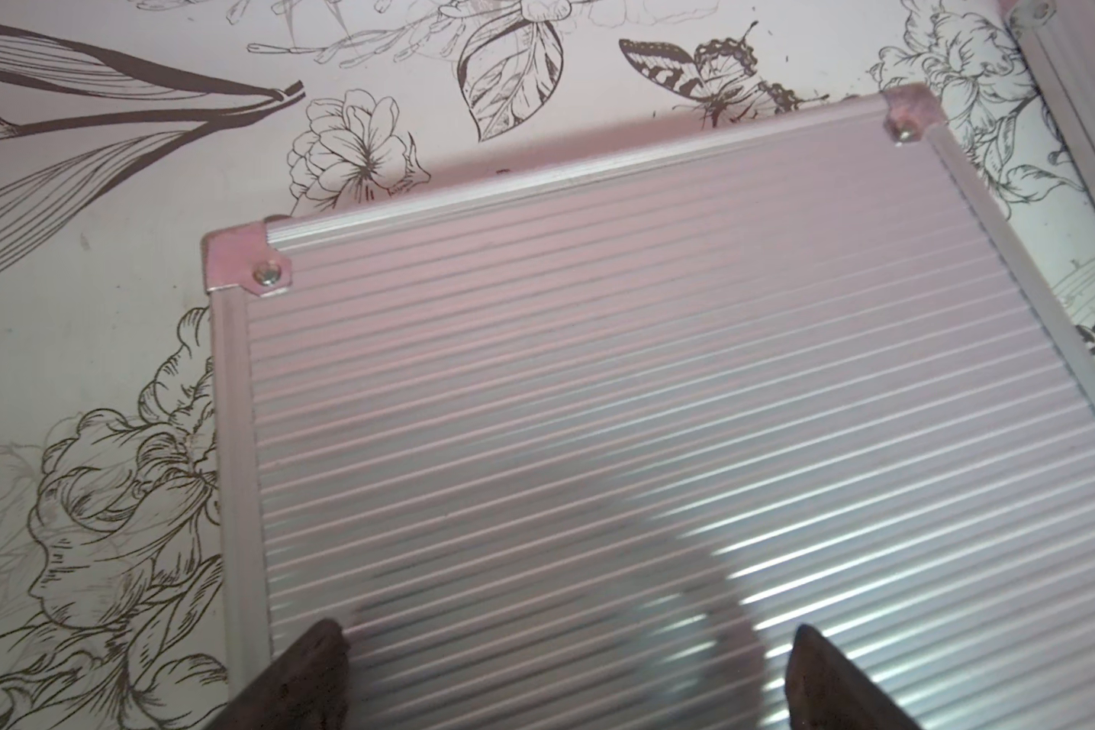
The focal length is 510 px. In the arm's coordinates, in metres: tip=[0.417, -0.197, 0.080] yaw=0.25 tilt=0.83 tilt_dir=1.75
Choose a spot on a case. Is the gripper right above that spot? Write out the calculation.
Case: at (642, 407)
Going straight down, the gripper lands at: (552, 617)
Error right in the picture ≈ 0.018 m
Error up in the picture ≈ 0.048 m
Picture right, in the arm's axes = (cos(yaw), sin(yaw)) = (cos(0.25), sin(0.25)) = (0.969, 0.247)
Picture up, in the arm's axes = (-sin(yaw), cos(yaw)) = (-0.247, 0.969)
Move = error right × picture right + error up × picture up = 0.018 × (0.969, 0.247) + 0.048 × (-0.247, 0.969) = (0.006, 0.051) m
New position = tip + move = (0.417, -0.197) + (0.006, 0.051) = (0.423, -0.146) m
Distance to move = √(0.006² + 0.051²) = 0.051 m
Lined up (within 0.02 m)? 0.051 ≥ 0.02, so no
